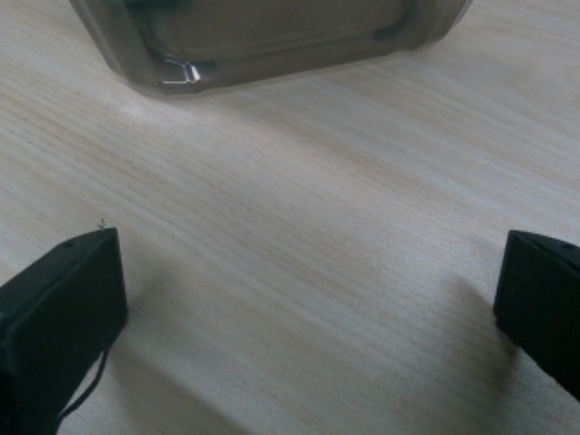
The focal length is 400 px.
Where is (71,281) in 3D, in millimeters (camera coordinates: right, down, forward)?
(-37, 11, 64)

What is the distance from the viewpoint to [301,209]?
11.2 cm

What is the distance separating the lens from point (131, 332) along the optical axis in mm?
95

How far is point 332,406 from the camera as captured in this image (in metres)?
0.089

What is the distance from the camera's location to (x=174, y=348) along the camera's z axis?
9.4 cm

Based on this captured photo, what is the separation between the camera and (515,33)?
147 mm

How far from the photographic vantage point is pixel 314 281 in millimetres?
102

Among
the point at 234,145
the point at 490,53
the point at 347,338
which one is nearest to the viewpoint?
the point at 347,338

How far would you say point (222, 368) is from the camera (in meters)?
0.092

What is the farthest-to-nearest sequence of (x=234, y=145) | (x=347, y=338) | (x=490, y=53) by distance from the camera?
(x=490, y=53) > (x=234, y=145) > (x=347, y=338)

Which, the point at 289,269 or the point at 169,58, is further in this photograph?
the point at 169,58

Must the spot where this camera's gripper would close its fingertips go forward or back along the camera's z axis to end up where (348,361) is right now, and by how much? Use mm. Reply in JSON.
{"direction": "back", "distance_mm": 19}

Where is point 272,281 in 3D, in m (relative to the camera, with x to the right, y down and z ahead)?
(-0.005, 0.017, 0.102)

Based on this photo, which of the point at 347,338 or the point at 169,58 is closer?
the point at 347,338

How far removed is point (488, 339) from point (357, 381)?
0.034 m

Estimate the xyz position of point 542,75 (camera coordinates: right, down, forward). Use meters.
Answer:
(0.087, -0.049, 0.138)

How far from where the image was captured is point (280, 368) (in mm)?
92

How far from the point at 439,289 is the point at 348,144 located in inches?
1.96

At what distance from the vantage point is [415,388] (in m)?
0.092

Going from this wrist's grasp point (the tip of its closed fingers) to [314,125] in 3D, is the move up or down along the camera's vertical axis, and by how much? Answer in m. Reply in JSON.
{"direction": "up", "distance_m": 0.035}

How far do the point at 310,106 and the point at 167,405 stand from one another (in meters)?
0.095

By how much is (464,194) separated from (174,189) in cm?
8.4

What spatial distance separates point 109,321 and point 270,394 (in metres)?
0.040

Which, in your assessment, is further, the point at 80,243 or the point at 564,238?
the point at 564,238

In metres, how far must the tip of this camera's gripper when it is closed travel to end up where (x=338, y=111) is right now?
0.045

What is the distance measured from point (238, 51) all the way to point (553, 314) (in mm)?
117

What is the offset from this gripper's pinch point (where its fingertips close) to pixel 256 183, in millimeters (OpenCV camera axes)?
(-14, -16, 2)
